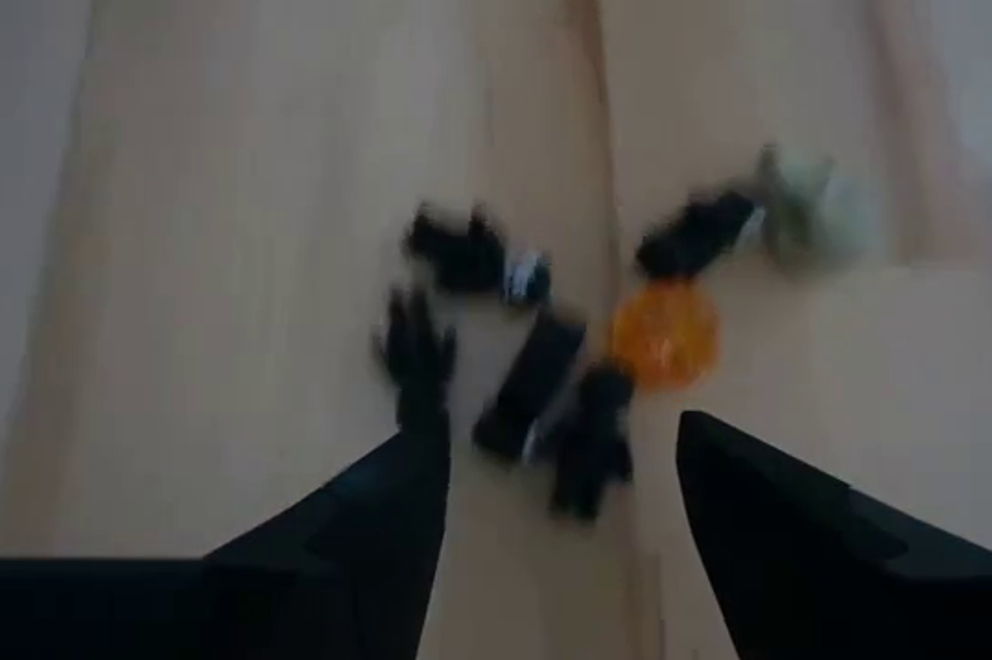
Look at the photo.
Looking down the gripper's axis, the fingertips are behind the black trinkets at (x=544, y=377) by 2.1 cm.
